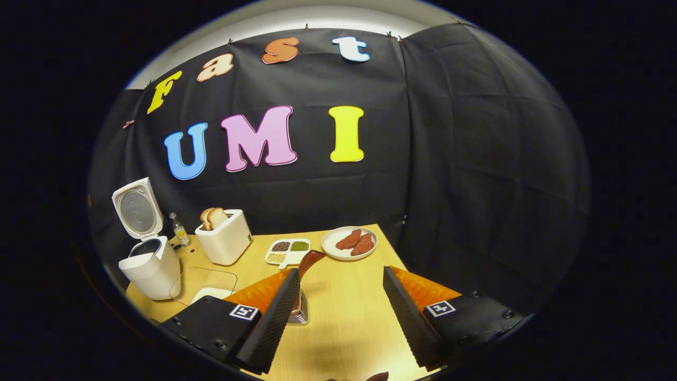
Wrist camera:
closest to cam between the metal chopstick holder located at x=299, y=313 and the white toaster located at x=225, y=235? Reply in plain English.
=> Out of the metal chopstick holder located at x=299, y=313 and the white toaster located at x=225, y=235, closest to the camera is the metal chopstick holder.
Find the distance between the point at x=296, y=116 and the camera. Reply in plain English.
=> From where the picture was taken, the point at x=296, y=116 is about 26.8 inches away.
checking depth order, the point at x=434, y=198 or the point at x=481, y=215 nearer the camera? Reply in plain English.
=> In the comparison between the point at x=434, y=198 and the point at x=481, y=215, the closer to the camera is the point at x=481, y=215.
